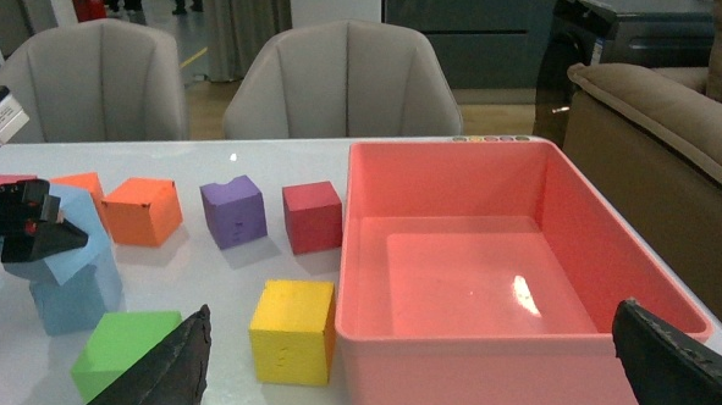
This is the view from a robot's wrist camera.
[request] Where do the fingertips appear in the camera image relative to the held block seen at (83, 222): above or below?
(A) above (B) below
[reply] B
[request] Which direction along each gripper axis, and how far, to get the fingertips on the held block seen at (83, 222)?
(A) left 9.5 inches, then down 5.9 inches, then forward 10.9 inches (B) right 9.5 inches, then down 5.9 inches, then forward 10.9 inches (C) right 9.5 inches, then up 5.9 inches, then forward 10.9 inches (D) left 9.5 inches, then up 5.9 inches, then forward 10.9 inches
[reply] A
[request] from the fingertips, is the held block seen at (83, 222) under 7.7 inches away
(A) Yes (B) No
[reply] B
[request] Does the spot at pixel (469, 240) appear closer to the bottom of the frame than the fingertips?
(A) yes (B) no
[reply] B
